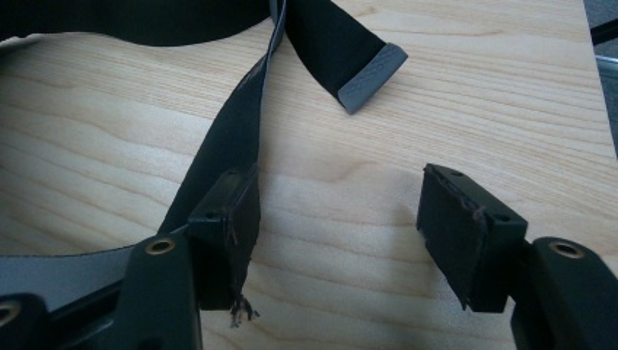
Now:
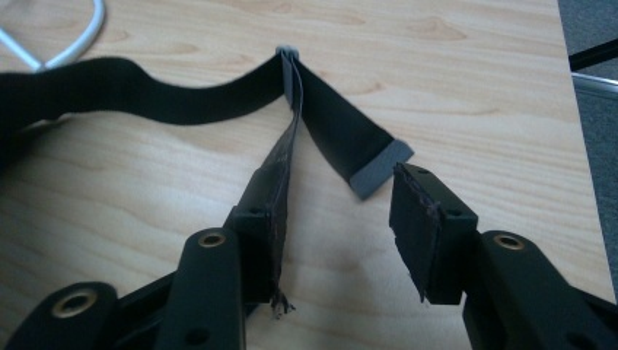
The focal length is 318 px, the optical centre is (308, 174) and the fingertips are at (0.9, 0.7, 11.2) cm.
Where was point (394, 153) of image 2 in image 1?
[386, 59]
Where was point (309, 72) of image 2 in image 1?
out of view
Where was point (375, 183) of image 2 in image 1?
[364, 95]
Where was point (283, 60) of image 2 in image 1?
out of view
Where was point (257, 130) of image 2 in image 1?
[240, 50]
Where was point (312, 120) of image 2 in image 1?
[296, 30]
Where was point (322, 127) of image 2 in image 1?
[308, 39]
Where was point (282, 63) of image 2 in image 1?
out of view
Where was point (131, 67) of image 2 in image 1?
out of view
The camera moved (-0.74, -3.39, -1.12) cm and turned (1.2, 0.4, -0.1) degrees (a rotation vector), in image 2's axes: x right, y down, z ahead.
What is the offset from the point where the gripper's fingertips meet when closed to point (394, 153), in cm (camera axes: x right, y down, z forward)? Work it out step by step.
In image 1: (386, 59)
Lens distortion: small
Corrected for the turn = (386, 59) rotated by (-1.2, -0.4, 0.1) degrees = (383, 67)
Shift in y = 67 - 153 = -86 px
Pixels from centre = 67 - 174 = -107 px
Depth = (focal length * move down - pixels from centre * move ahead) / shift = (318 * (-3.39) - (-107) * (-1.12)) / (-86) = (-1078.02 - 119.84) / (-86) = -1197.86 / (-86) = 13.9 cm
Right of the camera = (x - centre x) * depth / focal length = (394 - 308) * 13.9 / 318 = 3.8 cm
Down from the camera = (y - centre y) * depth / focal length = (153 - 174) * 13.9 / 318 = -0.9 cm
From the fingertips = (right, down, depth) - fingertips = (3.8, -0.9, 13.9) - (0.9, 0.7, 11.2) = (2.9, -1.6, 2.7) cm
Between the fingers? no
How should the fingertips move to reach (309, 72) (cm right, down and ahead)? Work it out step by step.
In image 1: out of view, so can't triangulate
Depth: about 14.3 cm
Right of the camera = (x - centre x) * depth / focal length = (309 - 308) * 14.3 / 318 = 0.0 cm
Down from the camera = (y - centre y) * depth / focal length = (72 - 174) * 14.3 / 318 = -4.6 cm
From the fingertips = (right, down, depth) - fingertips = (0.0, -4.6, 14.3) - (0.9, 0.7, 11.2) = (-0.9, -5.3, 3.1) cm
Between the fingers? no
